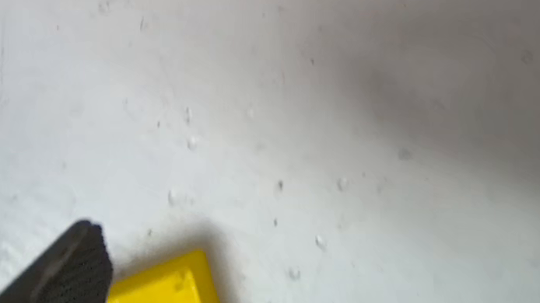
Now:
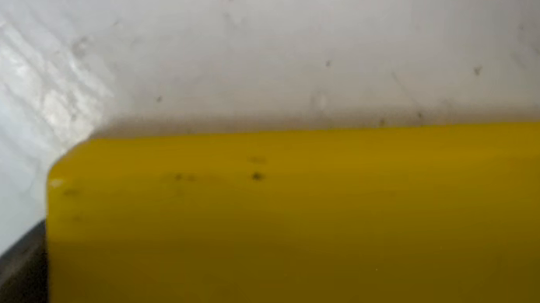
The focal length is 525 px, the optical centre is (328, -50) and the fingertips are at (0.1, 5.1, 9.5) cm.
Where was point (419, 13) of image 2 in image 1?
[108, 209]
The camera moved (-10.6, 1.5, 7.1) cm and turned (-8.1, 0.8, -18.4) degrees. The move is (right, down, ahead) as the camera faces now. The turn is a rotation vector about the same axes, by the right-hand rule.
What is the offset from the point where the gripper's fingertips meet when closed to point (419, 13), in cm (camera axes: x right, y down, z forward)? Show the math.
In image 1: (108, 209)
Lens distortion: small
Corrected for the turn = (108, 209) rotated by (8.1, -0.8, 18.4) degrees = (54, 46)
Shift in x = 54 - 419 = -365 px
Pixels from centre = 54 - 328 = -274 px
Depth = (focal length * move right - pixels from centre * move ahead) / shift = (525 * (-10.6) - (-274) * 7.1) / (-365) = (-5565 - (-1945.4)) / (-365) = -3619.6 / (-365) = 9.9 cm
Right of the camera = (x - centre x) * depth / focal length = (419 - 328) * 9.9 / 525 = 1.7 cm
Down from the camera = (y - centre y) * depth / focal length = (13 - (-50)) * 9.9 / 525 = 1.2 cm
Offset = (right, down, depth) - fingertips = (1.7, 1.2, 9.9) - (0.1, 5.1, 9.5) = (1.6, -3.9, 0.4) cm
Is that point where the fingertips would close? no
